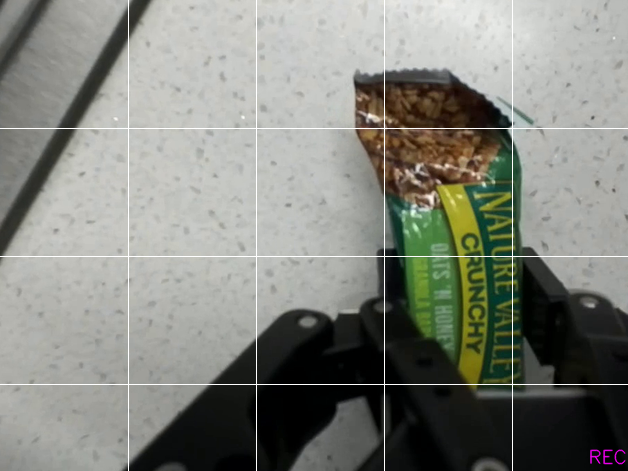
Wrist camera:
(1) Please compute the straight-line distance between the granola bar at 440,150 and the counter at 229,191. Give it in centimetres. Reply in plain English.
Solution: Straight-line distance, the granola bar at 440,150 to the counter at 229,191: 8.4 cm.
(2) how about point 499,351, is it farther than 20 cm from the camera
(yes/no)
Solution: no
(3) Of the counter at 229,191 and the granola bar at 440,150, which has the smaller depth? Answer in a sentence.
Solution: Comparing the counter at 229,191 with the granola bar at 440,150, the nearer to the camera is the granola bar.
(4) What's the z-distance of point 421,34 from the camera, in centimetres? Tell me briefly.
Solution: The range from the camera to point 421,34 is 18.1 cm.
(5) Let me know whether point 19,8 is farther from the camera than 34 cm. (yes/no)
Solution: no
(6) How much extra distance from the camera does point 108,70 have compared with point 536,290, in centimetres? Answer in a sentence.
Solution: With point 536,290 set to zero depth, point 108,70 sits at 5.6 cm.
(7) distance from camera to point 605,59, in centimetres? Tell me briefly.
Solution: The camera is separated from point 605,59 by 17.5 cm.
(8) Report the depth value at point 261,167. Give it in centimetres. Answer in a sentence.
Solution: Relative to the camera, point 261,167 sits at a depth of 19.1 cm.
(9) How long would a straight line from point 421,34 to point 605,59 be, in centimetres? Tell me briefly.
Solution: The distance from point 421,34 to point 605,59 is 6.8 cm.
